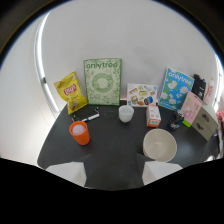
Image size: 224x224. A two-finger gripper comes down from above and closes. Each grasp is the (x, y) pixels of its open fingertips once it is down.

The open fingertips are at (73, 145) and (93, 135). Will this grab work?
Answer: No

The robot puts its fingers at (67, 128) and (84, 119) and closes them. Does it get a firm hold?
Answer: No

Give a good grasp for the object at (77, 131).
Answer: [[70, 137], [89, 128]]

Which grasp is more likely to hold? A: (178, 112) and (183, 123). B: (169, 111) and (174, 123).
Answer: A

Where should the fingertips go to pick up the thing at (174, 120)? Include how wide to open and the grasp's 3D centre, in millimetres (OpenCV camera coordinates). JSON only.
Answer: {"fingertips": [[172, 112], [184, 122]], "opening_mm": 90, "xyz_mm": [352, 25, 362]}

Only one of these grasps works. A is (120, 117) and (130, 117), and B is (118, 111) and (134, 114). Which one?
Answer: B

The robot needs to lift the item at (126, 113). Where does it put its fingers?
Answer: [[117, 113], [134, 115]]

